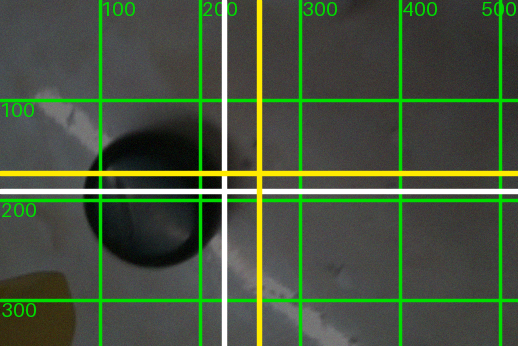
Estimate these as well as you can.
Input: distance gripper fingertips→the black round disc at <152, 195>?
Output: 10.2 centimetres
